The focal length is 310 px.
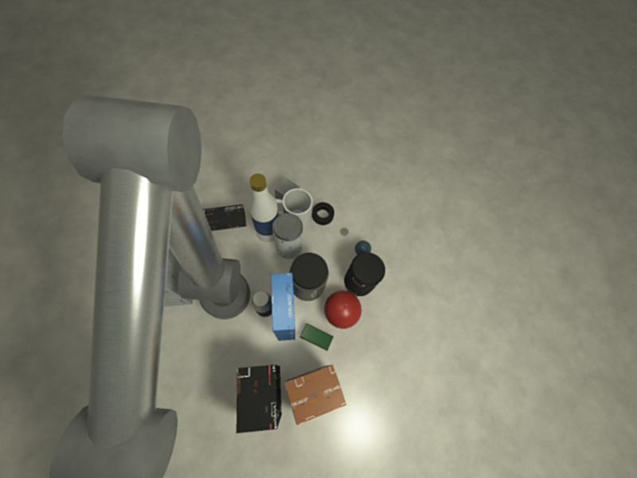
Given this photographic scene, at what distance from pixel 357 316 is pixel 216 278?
30.2 centimetres

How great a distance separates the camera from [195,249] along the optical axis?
43.8 centimetres

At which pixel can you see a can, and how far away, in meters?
(288,235), 0.657 meters

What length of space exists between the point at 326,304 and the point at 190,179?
42.9cm

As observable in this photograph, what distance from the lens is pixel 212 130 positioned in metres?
0.901

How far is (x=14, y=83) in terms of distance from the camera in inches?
36.24

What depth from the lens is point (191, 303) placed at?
2.308 feet

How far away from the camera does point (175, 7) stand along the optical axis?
1098 mm

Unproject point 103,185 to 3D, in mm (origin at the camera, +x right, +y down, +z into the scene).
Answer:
(-200, -50, 290)

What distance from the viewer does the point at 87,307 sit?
0.691 meters

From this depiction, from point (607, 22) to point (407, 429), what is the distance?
168.2 cm

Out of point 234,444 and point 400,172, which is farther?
point 400,172

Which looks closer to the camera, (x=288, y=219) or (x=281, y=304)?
(x=281, y=304)

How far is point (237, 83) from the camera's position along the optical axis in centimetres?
97.9

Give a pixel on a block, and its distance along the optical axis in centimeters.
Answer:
(316,337), 67.4 centimeters

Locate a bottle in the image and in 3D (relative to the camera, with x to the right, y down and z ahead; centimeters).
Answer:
[262, 208], at (-11.4, -6.2, 63.3)

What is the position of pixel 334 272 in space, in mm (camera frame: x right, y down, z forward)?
(40, 81, 759)

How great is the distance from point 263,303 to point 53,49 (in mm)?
1086

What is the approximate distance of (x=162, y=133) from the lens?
27.2cm
